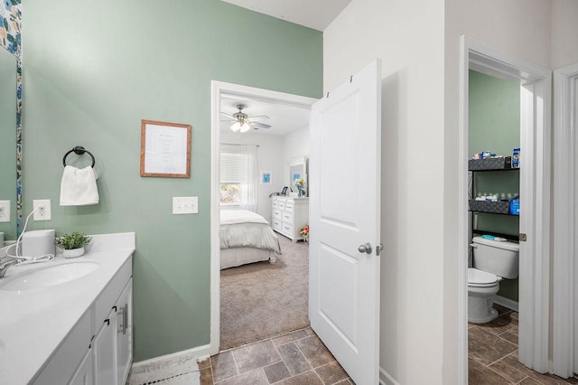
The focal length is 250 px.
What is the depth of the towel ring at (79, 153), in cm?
153.4
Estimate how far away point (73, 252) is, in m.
1.43
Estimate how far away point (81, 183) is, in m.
1.49
